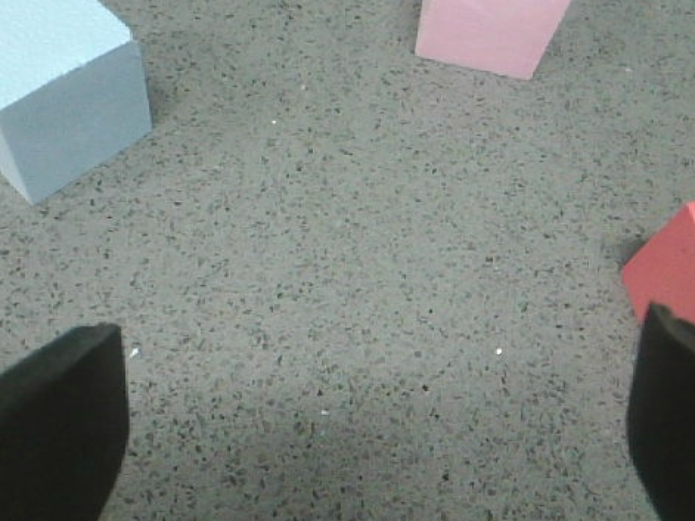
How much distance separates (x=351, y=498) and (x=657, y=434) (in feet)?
0.62

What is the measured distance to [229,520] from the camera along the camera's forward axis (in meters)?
0.26

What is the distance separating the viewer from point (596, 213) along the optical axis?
336 millimetres

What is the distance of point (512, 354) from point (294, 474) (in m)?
0.10

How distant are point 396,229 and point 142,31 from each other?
160mm

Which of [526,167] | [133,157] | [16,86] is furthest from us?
[526,167]

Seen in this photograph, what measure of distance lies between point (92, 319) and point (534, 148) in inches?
8.45

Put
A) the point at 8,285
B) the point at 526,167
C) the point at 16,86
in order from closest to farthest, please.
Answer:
the point at 16,86
the point at 8,285
the point at 526,167

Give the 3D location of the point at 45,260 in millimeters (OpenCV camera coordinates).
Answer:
(-119, 0, 293)

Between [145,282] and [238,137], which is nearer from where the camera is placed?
[145,282]

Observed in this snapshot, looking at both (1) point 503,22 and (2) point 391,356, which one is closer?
(2) point 391,356

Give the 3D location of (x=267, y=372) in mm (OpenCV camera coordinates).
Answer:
(-30, 43, 283)

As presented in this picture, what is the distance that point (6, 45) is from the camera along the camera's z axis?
26.3 cm

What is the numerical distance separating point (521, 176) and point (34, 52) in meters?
0.21

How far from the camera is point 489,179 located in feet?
1.11

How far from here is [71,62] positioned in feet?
0.86

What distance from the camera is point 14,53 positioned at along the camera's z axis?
26.2 cm

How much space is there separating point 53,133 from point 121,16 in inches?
4.10

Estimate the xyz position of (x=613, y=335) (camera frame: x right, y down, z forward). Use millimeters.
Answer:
(113, 32, 308)

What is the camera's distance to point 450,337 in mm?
299

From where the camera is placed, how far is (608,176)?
0.35 m

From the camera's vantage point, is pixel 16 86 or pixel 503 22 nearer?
pixel 16 86

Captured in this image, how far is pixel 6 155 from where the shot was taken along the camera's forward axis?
0.28 metres
